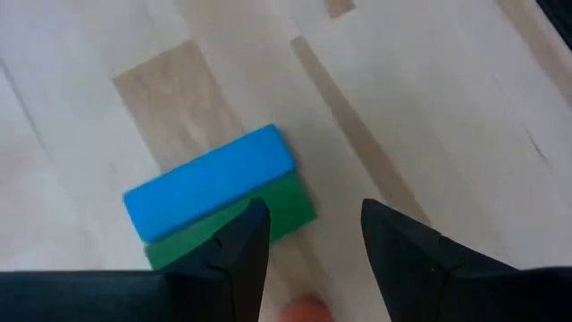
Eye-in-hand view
- Is pulling the green block at pixel column 282, row 193 to the right in the photo a way to move it away from the blue bar block at pixel column 180, row 197?
- Yes.
- If the green block at pixel column 282, row 193 were pulled directly toward the blue bar block at pixel column 180, row 197, would it move to the left or right in the image?
- Left.
